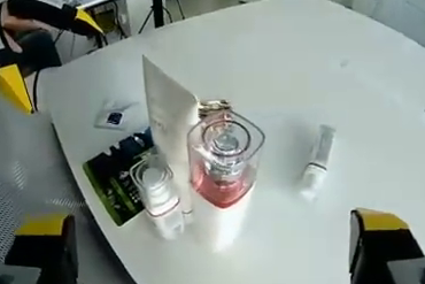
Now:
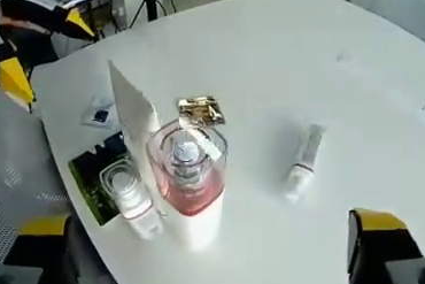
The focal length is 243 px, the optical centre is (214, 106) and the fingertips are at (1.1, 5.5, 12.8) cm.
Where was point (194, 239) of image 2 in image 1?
[220, 235]
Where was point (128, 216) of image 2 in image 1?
[154, 213]
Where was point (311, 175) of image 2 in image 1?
[325, 173]
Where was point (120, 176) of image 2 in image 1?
[149, 172]
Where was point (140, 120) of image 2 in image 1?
[177, 112]
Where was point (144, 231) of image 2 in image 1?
[167, 230]
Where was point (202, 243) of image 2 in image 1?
[226, 240]
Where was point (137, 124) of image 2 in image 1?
[172, 117]
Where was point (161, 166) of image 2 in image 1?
[199, 157]
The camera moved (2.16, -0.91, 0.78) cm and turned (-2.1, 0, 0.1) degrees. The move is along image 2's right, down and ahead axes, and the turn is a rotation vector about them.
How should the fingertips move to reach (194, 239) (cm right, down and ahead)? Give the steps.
In image 1: (220, 235)
Lens distortion: too large to triangulate
Estimated depth ~ 19.4 cm
Right of the camera ~ -1.8 cm
Down from the camera ~ 11.9 cm
From the fingertips = (right, down, depth) - fingertips = (-1.8, 11.9, 19.4) - (1.1, 5.5, 12.8) = (-2.9, 6.4, 6.6) cm
Between the fingers? no
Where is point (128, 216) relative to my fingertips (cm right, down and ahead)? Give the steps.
In image 1: (154, 213)
Lens distortion: too large to triangulate
Estimated depth ~ 17.2 cm
Right of the camera ~ -7.0 cm
Down from the camera ~ 8.8 cm
From the fingertips = (right, down, depth) - fingertips = (-7.0, 8.8, 17.2) - (1.1, 5.5, 12.8) = (-8.1, 3.3, 4.4) cm
Between the fingers? no
